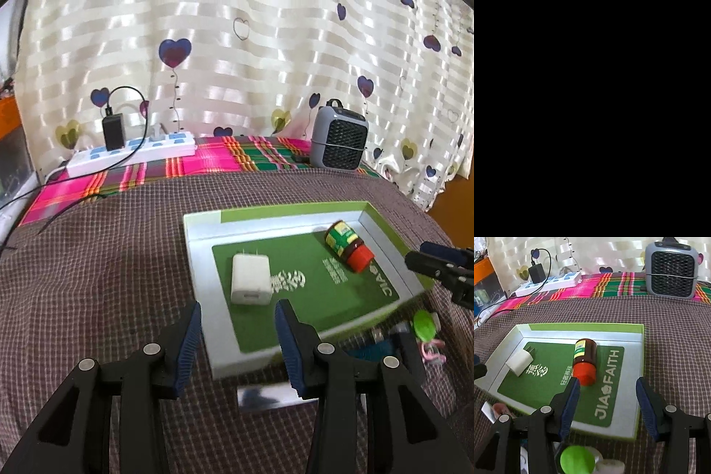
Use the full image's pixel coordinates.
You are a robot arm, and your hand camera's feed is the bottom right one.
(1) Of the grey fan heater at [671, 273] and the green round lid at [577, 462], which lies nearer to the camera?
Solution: The green round lid.
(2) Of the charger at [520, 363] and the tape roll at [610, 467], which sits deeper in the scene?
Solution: The charger.
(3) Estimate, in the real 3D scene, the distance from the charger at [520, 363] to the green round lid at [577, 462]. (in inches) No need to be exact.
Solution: 7 inches.
